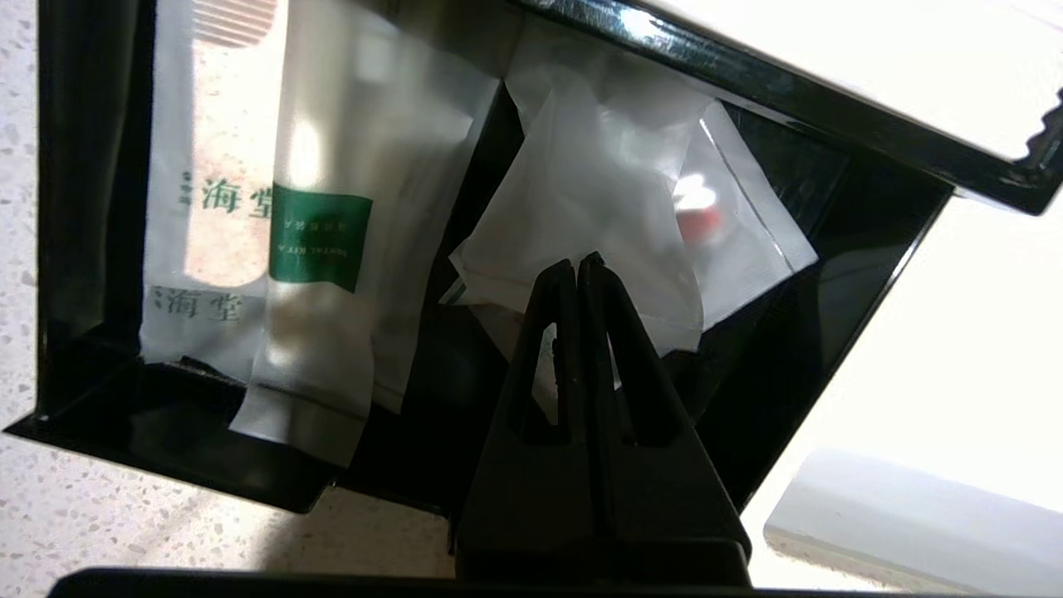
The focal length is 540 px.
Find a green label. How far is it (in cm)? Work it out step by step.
Pixel: (320, 237)
Endpoints: (270, 231), (364, 245)
Size in the image = √((364 - 270)² + (245 - 231)²) = 95 px
Actual size ≈ 2.5 cm
Distance = focal length · actual size / size in the image = 540 · 2.5 / 95 = 14.2 cm
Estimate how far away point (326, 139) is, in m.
0.139
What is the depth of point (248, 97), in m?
0.136
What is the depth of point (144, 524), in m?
0.217
